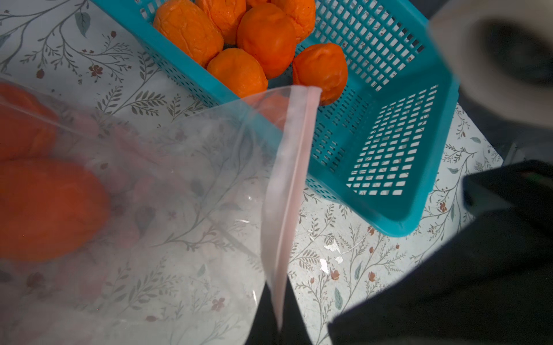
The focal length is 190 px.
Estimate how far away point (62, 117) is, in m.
0.201
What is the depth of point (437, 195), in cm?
33.5
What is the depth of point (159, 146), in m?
0.221
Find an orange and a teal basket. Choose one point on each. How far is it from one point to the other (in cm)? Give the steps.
Orange: pixel (319, 66), depth ≈ 23.1 cm
Teal basket: pixel (383, 130), depth ≈ 27.9 cm
Difference across the image ≈ 11.9 cm
Depth difference = 27.9 − 23.1 = 4.8 cm
Total distance = √(difference across the image² + depth difference²) = √(11.9² + 4.8²) = 12.8 cm
